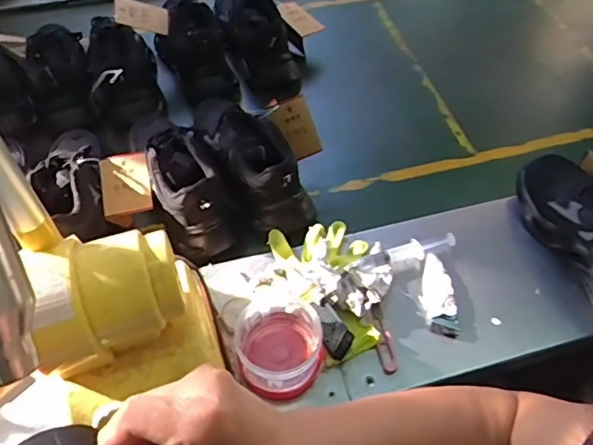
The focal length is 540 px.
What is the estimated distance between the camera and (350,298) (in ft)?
2.281

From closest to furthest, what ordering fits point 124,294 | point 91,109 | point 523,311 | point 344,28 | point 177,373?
point 124,294
point 177,373
point 523,311
point 91,109
point 344,28

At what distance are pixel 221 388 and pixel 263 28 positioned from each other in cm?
79.8

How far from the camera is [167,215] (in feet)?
2.622

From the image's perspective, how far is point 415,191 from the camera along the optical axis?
88.5 centimetres

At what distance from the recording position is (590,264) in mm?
700

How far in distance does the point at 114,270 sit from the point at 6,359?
185 millimetres

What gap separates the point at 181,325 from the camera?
2.031 ft

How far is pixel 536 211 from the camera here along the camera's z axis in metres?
0.754

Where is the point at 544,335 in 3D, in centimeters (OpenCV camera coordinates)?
(31.9, 14.5, 68.7)

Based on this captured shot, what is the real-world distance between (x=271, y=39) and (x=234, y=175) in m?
0.322

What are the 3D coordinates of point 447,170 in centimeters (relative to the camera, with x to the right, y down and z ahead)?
(24.6, -8.5, 86.9)

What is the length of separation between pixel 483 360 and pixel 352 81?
65.5 centimetres

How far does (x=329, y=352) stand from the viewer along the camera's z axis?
669 mm

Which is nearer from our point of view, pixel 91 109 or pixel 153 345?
pixel 153 345

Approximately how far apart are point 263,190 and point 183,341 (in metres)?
0.255

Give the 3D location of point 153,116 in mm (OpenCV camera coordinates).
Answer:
(-235, -175, 899)

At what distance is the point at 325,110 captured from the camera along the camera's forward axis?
109.6 cm

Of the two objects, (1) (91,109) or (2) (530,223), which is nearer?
(2) (530,223)

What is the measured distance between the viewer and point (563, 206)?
71.3 cm

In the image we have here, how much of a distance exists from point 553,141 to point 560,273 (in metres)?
0.225

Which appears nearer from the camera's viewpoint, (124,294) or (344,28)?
(124,294)

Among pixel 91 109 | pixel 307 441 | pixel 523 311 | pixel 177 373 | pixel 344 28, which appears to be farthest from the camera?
pixel 344 28
